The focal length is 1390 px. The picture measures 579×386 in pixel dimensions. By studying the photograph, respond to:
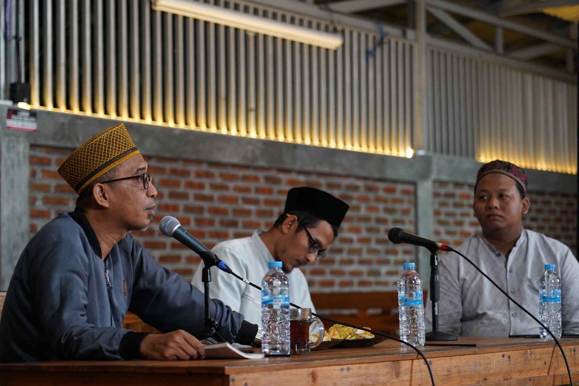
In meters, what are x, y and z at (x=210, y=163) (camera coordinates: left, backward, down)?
(0.53, -9.24, -0.19)

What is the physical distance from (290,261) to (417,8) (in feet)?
19.4

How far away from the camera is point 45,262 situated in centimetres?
374

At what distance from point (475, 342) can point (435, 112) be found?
23.1 ft

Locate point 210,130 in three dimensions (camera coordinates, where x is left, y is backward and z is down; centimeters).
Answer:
(53, -925, -42)

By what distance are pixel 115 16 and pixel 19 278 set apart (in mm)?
5060

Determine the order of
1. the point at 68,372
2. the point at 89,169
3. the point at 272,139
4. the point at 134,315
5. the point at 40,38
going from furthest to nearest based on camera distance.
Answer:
the point at 272,139, the point at 40,38, the point at 134,315, the point at 89,169, the point at 68,372

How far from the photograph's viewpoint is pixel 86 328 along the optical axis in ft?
11.6

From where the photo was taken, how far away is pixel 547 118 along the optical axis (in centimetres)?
1301

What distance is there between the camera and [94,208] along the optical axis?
13.6ft

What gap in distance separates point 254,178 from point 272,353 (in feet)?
19.8

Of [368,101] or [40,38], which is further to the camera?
[368,101]

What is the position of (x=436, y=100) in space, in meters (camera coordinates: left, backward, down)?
(-1.22, -11.54, -0.77)

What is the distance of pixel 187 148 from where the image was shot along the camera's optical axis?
891 centimetres

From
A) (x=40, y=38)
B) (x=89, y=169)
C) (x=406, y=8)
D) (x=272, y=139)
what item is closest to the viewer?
(x=89, y=169)

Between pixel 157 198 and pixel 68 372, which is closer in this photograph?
pixel 68 372

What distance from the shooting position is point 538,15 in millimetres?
13054

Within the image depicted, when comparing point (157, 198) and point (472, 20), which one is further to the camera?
point (472, 20)

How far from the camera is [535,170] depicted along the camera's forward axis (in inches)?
490

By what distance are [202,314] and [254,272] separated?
132cm

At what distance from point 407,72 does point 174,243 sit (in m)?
3.22

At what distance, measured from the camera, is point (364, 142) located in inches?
424

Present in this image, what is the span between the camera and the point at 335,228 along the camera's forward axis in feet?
18.9
